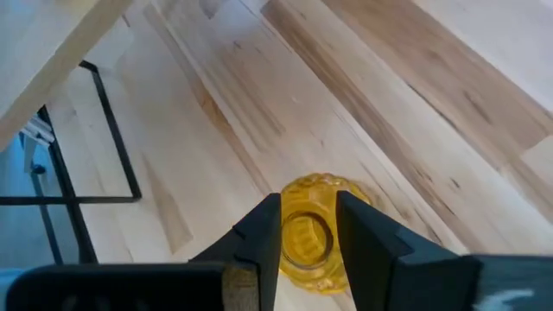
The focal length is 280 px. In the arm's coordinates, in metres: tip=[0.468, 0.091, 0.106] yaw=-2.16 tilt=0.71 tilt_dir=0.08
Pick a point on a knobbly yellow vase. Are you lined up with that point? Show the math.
Knobbly yellow vase: pixel (312, 263)
Where the gripper would land if lowered vertically: (322, 204)
Offset right in the image: about -0.004 m
Offset up in the image: about -0.026 m
Image right, in the arm's axes = (cos(yaw), sin(yaw)) = (cos(-2.16), sin(-2.16)) = (-0.556, -0.831)
Image up, in the arm's axes = (-sin(yaw), cos(yaw)) = (0.831, -0.556)
Move = offset right * image right + offset up * image up = -0.004 * (-0.556, -0.831) + (-0.026) * (0.831, -0.556) = (-0.019, 0.018) m
New position = tip + move = (0.468, 0.091) + (-0.019, 0.018) = (0.449, 0.109) m
Distance to move = sqrt((-0.019)^2 + 0.018^2) = 0.026 m
Lined up (within 0.02 m)? 0.026 >= 0.02, so no
